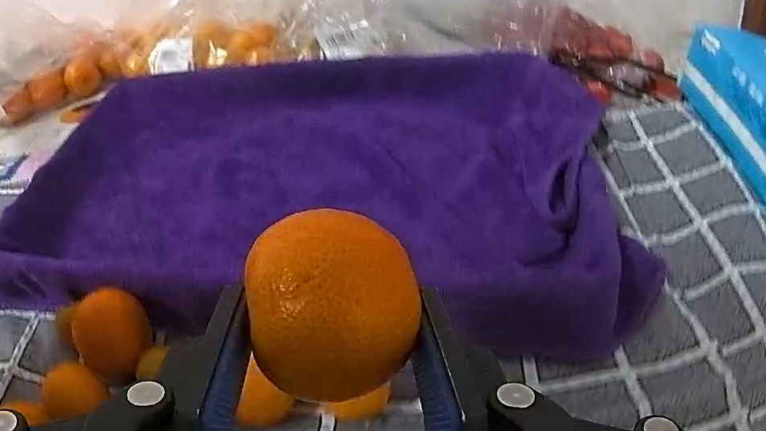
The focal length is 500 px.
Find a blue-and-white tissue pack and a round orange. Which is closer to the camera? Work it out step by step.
Blue-and-white tissue pack: pixel (732, 66), depth ≈ 23.5 cm
Round orange: pixel (332, 296), depth ≈ 9.5 cm
Comparison: 9.5 < 23.5
Answer: round orange
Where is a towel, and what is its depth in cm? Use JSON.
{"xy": [467, 154], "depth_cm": 29.6}
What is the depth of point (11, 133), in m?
0.422
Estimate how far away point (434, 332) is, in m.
0.093
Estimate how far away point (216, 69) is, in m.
0.368
